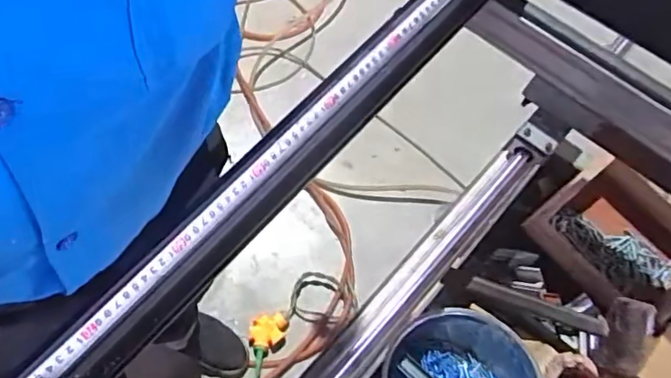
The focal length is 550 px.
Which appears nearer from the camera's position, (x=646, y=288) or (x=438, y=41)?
(x=438, y=41)

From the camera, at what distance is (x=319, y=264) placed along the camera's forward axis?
149.0 centimetres

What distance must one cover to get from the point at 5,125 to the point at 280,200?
1.179 ft

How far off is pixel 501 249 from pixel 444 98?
71.4 centimetres

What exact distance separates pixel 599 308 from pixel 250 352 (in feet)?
2.60

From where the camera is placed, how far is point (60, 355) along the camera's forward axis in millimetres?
397

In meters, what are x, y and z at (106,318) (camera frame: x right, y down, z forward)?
(-0.186, 0.105, 0.419)

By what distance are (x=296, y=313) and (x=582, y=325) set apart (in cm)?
73.9

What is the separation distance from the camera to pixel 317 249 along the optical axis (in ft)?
4.97

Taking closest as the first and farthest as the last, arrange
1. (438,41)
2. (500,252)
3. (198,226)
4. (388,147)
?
(198,226), (438,41), (500,252), (388,147)

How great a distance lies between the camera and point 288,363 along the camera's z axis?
1.36 m

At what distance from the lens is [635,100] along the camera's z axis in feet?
2.40

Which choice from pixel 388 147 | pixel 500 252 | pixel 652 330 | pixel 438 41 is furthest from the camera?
pixel 388 147

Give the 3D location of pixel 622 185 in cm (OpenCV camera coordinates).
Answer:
(44.8, -0.2, 97.2)

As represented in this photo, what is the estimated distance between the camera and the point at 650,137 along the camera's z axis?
73.1 cm

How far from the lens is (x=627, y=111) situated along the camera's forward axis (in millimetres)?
742

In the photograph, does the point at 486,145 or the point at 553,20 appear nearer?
the point at 553,20

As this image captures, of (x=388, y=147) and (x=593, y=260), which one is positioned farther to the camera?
(x=388, y=147)

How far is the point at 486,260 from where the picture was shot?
3.168 feet

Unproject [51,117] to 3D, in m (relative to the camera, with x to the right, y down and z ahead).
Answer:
(-0.136, -0.034, 0.248)

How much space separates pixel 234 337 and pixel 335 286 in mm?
295

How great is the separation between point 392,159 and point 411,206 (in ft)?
0.51

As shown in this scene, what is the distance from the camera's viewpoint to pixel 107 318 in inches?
16.53
